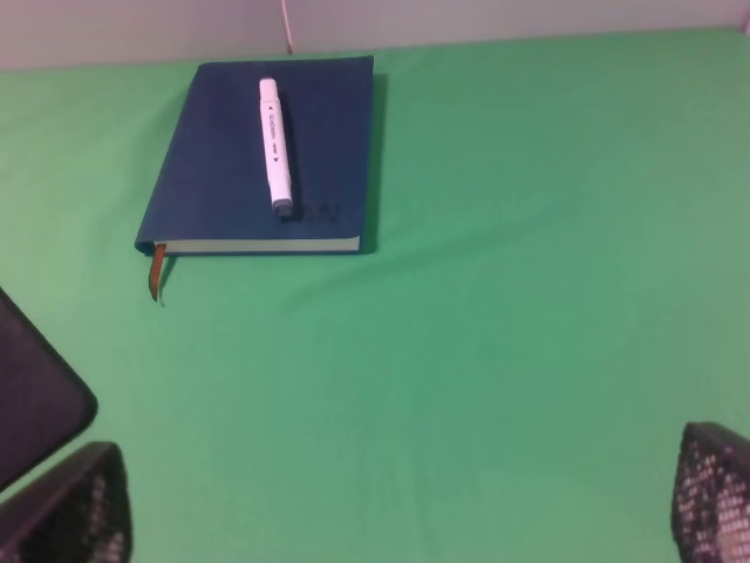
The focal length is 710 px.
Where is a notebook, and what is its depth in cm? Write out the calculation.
Position in the image: (209, 205)
Edge pixels: (166, 155), (368, 155)
Apparent size = 368 − 166 = 202 px
Real size ≈ 15.6 cm
Distance = focal length × real size / apparent size = 710 × 15.6 / 202 = 54.8 cm
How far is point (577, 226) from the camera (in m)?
0.50
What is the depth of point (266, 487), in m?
0.39
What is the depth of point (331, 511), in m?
0.38
